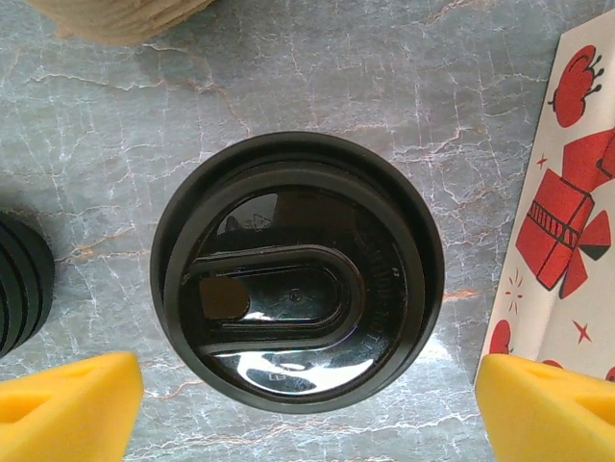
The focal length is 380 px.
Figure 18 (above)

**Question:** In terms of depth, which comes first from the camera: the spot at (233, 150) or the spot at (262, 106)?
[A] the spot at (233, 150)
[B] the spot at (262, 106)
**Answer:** A

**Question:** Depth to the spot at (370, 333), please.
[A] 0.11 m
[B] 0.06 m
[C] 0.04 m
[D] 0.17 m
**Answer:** A

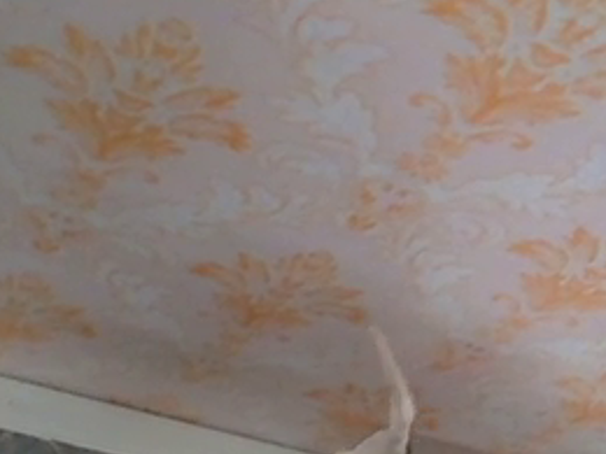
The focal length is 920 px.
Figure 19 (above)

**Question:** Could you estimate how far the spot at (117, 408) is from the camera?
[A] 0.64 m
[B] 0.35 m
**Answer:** B

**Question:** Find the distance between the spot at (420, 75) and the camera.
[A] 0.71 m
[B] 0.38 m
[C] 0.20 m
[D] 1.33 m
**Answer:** C

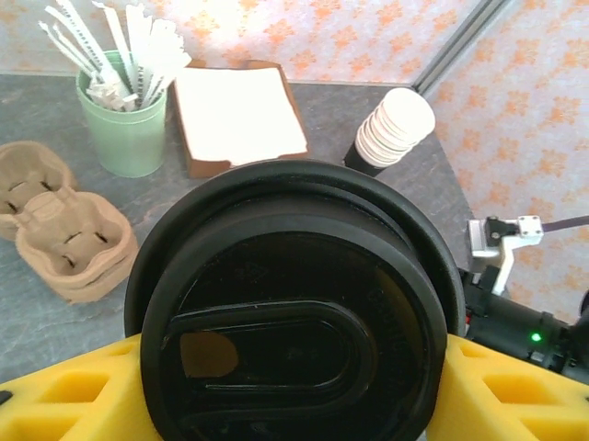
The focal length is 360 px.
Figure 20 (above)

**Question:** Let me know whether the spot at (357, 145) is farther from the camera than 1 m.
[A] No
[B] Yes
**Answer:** A

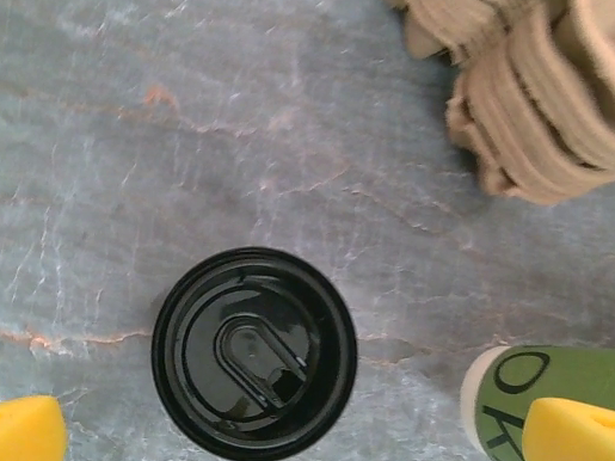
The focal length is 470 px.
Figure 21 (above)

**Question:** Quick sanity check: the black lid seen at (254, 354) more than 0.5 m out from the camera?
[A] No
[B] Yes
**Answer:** A

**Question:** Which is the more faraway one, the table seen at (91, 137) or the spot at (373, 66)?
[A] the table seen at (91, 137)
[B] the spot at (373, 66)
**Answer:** B

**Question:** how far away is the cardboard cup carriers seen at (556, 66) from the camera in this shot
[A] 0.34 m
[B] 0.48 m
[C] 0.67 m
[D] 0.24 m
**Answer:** D

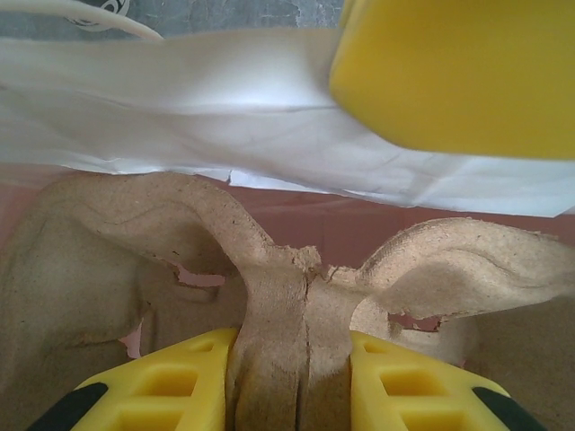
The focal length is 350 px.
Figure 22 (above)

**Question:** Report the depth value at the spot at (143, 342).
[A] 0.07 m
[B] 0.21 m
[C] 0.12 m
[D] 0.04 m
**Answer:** C

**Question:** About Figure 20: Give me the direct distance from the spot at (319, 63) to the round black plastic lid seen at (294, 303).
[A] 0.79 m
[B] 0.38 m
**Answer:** A

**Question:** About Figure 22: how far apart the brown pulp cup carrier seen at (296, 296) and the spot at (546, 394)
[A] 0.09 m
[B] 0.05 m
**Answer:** A

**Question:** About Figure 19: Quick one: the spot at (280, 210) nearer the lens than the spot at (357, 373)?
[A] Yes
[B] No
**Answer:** A

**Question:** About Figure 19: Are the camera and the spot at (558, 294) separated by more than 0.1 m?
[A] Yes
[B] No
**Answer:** A

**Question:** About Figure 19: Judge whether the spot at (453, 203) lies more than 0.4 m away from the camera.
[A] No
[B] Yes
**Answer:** A

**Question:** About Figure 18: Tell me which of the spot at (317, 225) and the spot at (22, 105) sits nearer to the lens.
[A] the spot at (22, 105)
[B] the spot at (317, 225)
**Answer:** B

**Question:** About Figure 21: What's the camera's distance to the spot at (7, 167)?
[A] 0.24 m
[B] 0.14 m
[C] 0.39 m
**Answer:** A

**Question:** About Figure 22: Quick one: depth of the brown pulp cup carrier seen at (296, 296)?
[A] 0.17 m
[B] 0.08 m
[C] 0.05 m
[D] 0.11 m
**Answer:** B

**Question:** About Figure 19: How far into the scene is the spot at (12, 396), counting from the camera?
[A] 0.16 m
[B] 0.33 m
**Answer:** B

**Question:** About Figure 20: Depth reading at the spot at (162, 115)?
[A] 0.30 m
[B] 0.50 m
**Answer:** B

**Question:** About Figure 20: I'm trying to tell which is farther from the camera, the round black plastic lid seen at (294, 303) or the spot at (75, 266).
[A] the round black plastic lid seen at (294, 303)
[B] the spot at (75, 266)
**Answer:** B

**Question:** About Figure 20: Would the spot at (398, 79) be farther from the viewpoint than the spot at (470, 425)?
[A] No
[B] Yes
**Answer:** B

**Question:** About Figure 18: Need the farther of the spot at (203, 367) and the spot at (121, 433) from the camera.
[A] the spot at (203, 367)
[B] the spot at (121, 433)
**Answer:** A

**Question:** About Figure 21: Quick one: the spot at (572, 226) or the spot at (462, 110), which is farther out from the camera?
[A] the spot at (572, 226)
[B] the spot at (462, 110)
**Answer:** A

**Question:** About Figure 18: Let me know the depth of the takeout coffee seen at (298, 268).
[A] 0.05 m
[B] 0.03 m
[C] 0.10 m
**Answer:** C

